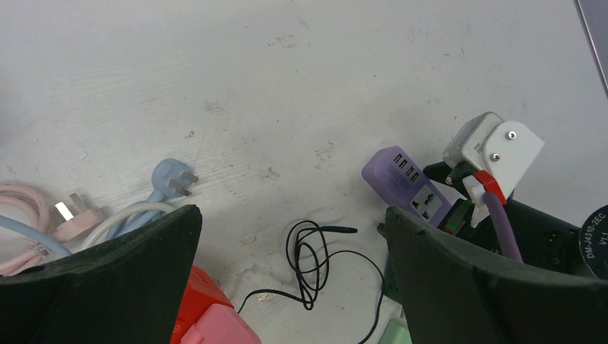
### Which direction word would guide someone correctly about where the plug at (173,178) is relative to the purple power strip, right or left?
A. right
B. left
B

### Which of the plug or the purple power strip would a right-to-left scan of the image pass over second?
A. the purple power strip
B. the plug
B

